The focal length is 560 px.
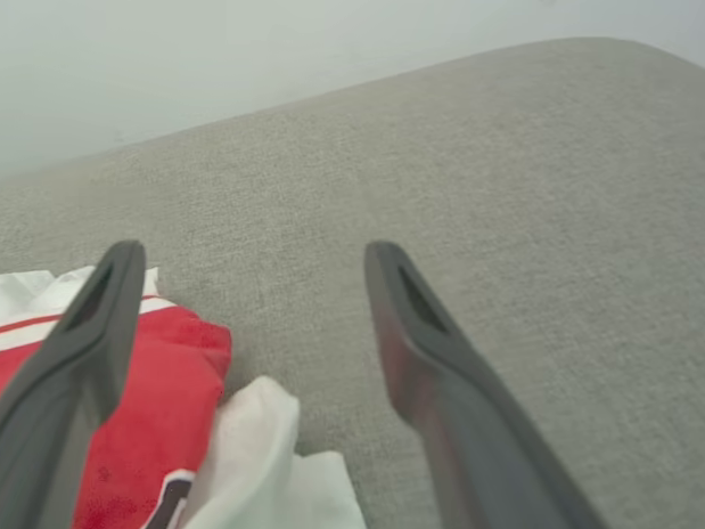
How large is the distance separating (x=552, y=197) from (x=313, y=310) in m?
0.14

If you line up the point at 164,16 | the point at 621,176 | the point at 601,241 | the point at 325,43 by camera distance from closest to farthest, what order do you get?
the point at 601,241 < the point at 621,176 < the point at 164,16 < the point at 325,43

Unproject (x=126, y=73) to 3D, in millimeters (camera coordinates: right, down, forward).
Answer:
(-233, -200, 539)

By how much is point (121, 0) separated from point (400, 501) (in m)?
0.51

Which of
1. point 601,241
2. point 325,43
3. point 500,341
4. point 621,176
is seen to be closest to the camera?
point 500,341

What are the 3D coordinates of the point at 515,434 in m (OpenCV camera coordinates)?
(0.020, 0.022, 0.078)

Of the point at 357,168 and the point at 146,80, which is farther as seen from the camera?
the point at 146,80

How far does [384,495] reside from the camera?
7.53 inches

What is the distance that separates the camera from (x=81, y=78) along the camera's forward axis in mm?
529

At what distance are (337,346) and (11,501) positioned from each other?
179 mm

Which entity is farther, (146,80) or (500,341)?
(146,80)

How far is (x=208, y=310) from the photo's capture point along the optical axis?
0.25 metres

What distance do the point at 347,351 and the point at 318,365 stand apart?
1.4cm

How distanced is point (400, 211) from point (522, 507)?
23.1 centimetres

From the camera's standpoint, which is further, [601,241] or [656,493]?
[601,241]

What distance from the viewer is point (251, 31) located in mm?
546

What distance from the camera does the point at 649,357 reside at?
0.735 ft

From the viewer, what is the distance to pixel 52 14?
1.592 feet

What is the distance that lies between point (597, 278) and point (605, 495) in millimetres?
94

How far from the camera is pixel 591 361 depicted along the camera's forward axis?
0.736ft

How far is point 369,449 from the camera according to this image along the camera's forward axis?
20.2cm

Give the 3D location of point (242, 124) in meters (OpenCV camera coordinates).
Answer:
(-0.084, -0.108, 0.414)

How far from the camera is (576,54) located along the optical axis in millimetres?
435
